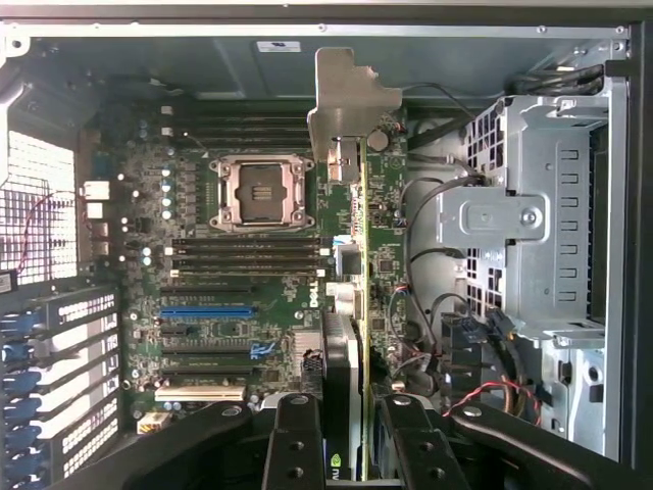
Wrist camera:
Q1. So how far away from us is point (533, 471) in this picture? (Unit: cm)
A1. Roughly 8 cm.

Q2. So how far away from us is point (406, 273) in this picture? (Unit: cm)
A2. Roughly 40 cm.

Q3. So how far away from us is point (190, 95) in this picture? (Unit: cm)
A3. Roughly 38 cm.

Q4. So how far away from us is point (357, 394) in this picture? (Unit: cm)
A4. Roughly 13 cm.

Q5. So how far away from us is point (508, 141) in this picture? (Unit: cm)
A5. Roughly 32 cm.

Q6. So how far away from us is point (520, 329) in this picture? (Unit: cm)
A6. Roughly 29 cm.

